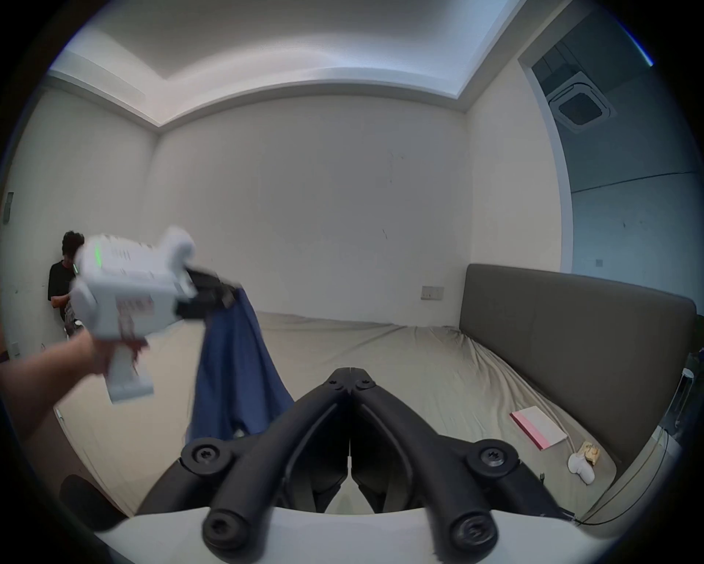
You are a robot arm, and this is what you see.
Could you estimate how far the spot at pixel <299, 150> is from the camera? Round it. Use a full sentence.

The camera sees the spot at pixel <299, 150> at a depth of 1.3 m.

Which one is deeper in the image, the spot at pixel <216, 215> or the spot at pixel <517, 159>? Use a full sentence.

In terms of distance to the camera, between the spot at pixel <517, 159> and the spot at pixel <216, 215> the larger belongs to the spot at pixel <216, 215>.

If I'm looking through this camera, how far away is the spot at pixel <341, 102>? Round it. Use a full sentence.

The photo places the spot at pixel <341, 102> at a depth of 1.3 m.

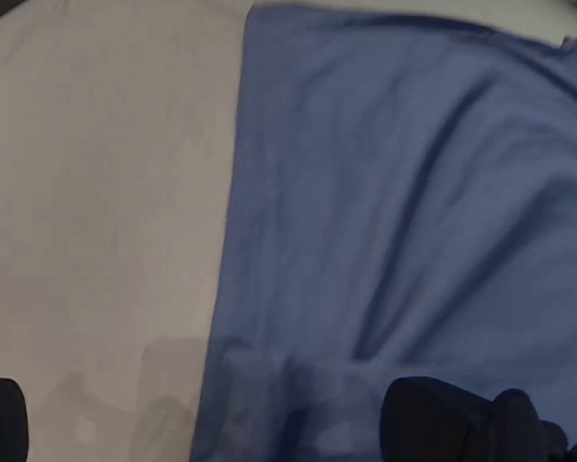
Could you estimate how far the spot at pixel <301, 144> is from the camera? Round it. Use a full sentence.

The camera sees the spot at pixel <301, 144> at a depth of 0.2 m.

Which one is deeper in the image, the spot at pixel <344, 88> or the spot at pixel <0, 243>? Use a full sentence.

In terms of distance to the camera, between the spot at pixel <0, 243> and the spot at pixel <344, 88> the larger belongs to the spot at pixel <344, 88>.

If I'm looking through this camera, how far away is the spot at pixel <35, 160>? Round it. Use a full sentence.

The photo places the spot at pixel <35, 160> at a depth of 0.2 m.

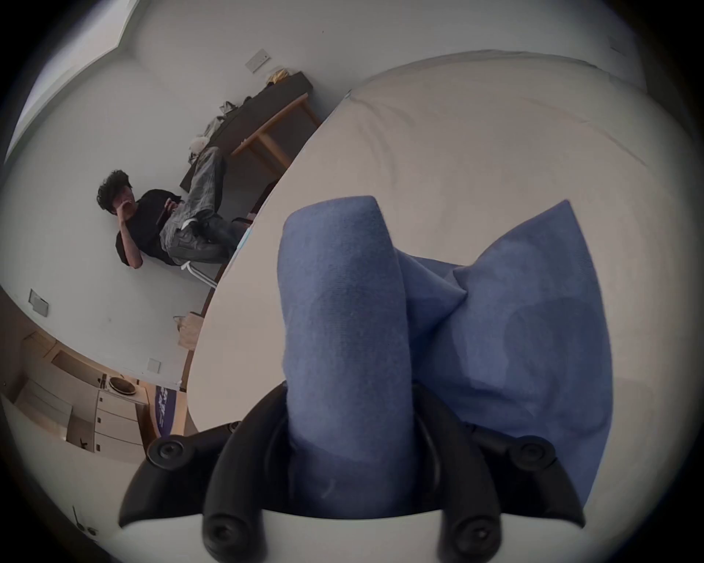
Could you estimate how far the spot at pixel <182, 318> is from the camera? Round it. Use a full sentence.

The camera sees the spot at pixel <182, 318> at a depth of 1.0 m.

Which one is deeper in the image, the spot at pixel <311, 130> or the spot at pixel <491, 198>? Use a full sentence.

In terms of distance to the camera, between the spot at pixel <491, 198> and the spot at pixel <311, 130> the larger belongs to the spot at pixel <311, 130>.

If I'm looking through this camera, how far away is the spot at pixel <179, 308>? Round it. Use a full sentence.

The photo places the spot at pixel <179, 308> at a depth of 1.1 m.

